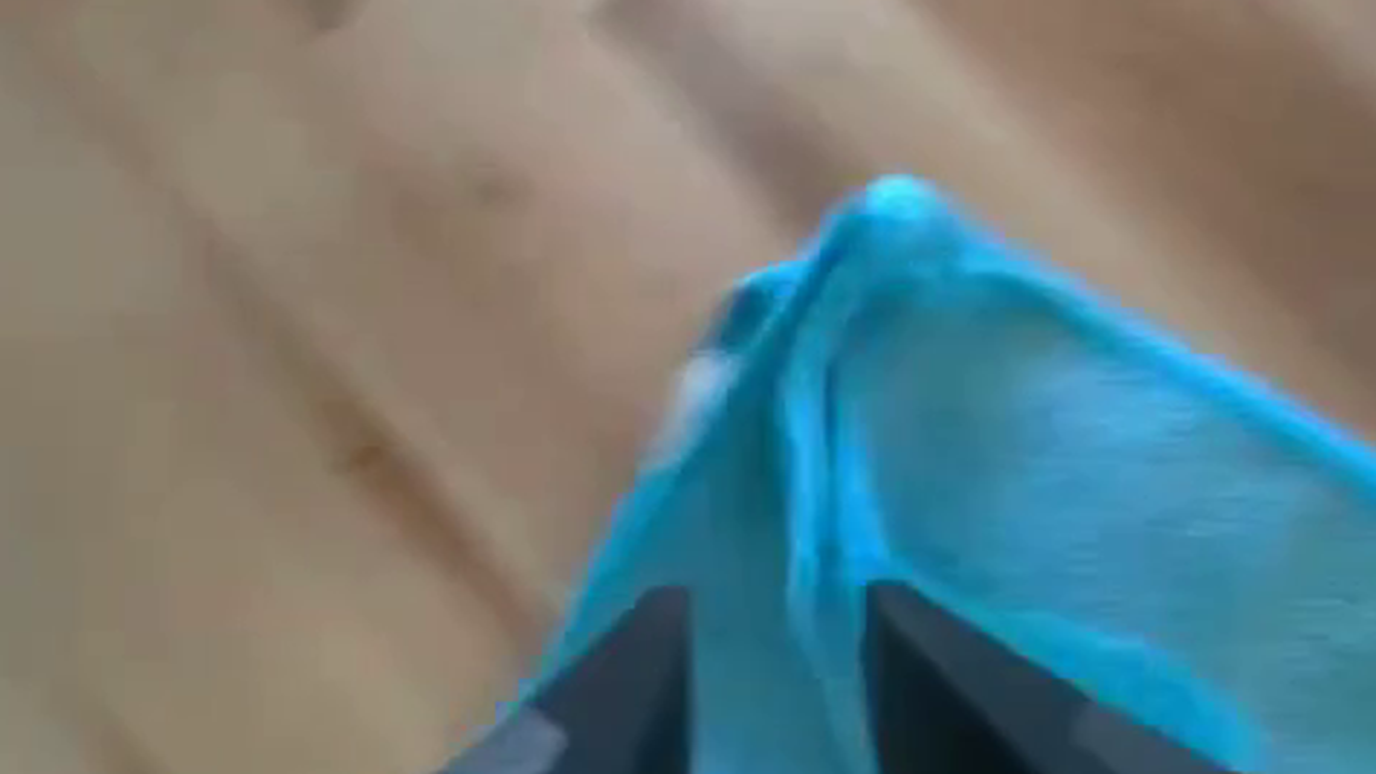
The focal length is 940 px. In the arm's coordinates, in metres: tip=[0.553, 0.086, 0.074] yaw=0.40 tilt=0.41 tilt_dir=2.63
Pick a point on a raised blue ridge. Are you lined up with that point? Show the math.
Raised blue ridge: at (812, 488)
Where the gripper would land: (838, 555)
Gap right in the image ≈ -0.005 m
Gap up in the image ≈ 0.012 m
Image right, in the arm's axes = (cos(yaw), sin(yaw)) = (cos(0.40), sin(0.40)) = (0.921, 0.389)
Image up, in the arm's axes = (-sin(yaw), cos(yaw)) = (-0.389, 0.921)
Move = gap right × image right + gap up × image up = -0.005 × (0.921, 0.389) + 0.012 × (-0.389, 0.921) = (-0.009, 0.009) m
Goal = tip + move = (0.553, 0.086) + (-0.009, 0.009) = (0.544, 0.095) m
Distance to move = √((-0.009)² + 0.009²) = 0.013 m
Lined up (within 0.02 m)? 0.013 < 0.02, so yes
